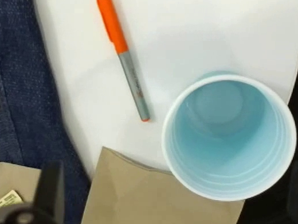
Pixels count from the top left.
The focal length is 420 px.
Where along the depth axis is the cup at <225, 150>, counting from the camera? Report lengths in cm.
Somewhere near 40.3 cm.

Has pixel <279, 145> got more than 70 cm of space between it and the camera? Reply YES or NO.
NO

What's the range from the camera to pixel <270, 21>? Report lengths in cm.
Around 40.8 cm.

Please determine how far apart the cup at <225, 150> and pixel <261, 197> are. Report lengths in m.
Estimated: 0.920 m.

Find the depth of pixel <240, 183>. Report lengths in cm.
Close to 34.8 cm.

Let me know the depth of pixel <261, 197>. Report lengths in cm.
126.2 cm or so.

